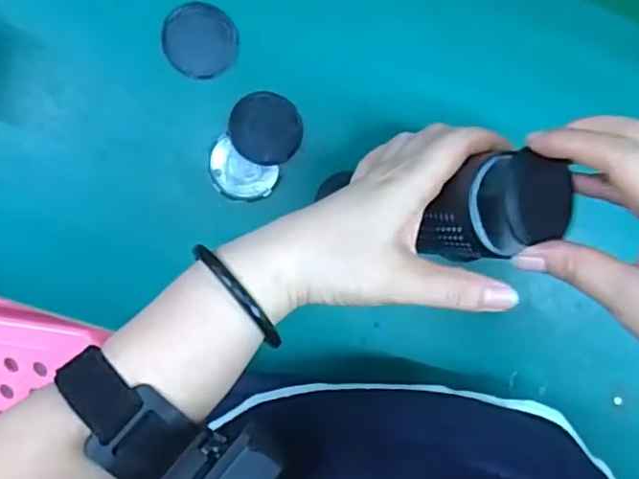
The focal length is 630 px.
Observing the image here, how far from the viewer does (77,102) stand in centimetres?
45.0

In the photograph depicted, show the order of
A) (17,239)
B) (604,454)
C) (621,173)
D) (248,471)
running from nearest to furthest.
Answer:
1. (621,173)
2. (248,471)
3. (17,239)
4. (604,454)

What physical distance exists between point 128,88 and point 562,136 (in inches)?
12.06

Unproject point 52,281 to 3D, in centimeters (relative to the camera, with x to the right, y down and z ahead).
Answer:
(-18.1, 2.8, 44.3)

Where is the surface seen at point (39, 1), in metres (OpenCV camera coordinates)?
(-0.192, -0.164, 0.449)

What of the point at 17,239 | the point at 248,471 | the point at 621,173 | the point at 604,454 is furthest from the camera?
the point at 604,454

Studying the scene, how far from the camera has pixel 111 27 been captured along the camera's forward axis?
0.451m

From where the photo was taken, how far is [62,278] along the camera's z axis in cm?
44.3

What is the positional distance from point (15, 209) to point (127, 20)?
151mm

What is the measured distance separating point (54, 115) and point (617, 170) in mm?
367

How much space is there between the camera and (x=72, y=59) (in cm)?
44.9

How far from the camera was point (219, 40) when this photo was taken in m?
0.448

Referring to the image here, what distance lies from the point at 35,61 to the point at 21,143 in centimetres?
5.7

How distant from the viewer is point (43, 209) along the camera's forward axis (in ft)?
1.460

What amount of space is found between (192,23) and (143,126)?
0.261ft

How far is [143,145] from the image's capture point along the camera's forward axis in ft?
1.485

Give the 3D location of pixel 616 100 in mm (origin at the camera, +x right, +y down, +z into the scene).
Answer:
(235, -111, 487)

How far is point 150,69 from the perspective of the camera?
1.480ft

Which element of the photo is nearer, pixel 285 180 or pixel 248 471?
pixel 248 471

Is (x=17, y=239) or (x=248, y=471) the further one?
(x=17, y=239)

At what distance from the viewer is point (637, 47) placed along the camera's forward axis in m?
0.475

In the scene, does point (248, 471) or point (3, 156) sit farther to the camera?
point (3, 156)

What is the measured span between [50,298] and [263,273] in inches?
8.79
